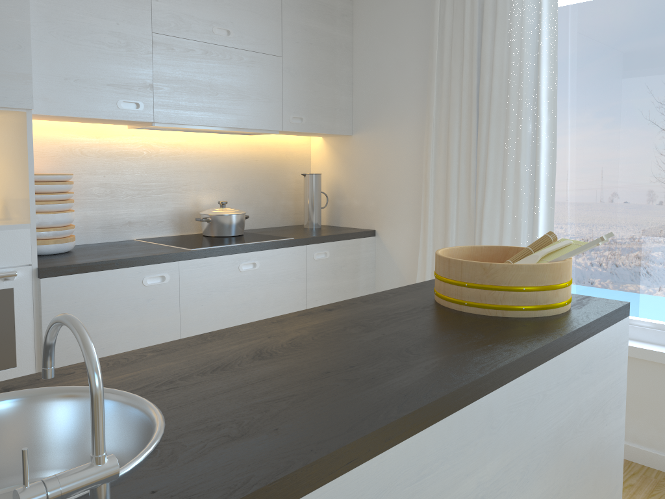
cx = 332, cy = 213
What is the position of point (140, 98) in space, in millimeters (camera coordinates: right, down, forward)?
(-890, -532, 2665)

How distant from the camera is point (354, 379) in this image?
40.6 inches

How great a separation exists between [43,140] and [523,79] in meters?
2.33

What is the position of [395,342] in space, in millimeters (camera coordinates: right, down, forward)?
(138, 282, 1253)

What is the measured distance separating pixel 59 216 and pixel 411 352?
76.3 inches

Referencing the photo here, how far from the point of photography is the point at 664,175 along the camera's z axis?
2566mm

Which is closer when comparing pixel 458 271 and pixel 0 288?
pixel 458 271

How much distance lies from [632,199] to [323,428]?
2335 mm

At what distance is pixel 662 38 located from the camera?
254 centimetres

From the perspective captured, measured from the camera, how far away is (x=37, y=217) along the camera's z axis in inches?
97.6

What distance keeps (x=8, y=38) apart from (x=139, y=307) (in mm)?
1175

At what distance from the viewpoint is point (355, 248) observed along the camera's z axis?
3501mm

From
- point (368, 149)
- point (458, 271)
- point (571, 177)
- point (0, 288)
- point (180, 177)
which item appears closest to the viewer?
point (458, 271)

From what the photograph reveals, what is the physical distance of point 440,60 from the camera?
10.4ft

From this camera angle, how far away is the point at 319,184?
3.73 metres

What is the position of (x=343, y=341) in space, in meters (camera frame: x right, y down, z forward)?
(0.02, 0.28, 1.26)

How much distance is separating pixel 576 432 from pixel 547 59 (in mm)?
1926

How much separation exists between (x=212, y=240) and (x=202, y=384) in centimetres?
207

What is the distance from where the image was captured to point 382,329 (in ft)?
4.45

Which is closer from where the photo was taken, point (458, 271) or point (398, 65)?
point (458, 271)

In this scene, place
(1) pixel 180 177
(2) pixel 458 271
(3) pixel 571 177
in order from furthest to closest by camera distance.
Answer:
(1) pixel 180 177 → (3) pixel 571 177 → (2) pixel 458 271

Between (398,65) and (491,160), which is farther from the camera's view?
(398,65)

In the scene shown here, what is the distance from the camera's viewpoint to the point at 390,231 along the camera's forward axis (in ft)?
11.6
